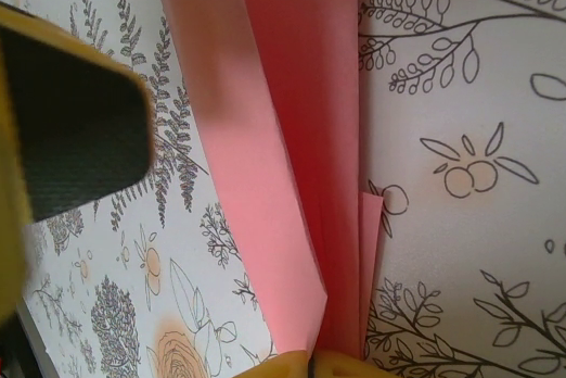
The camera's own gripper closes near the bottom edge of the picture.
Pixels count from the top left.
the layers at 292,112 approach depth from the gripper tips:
0.7 inches
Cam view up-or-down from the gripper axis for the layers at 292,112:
Up
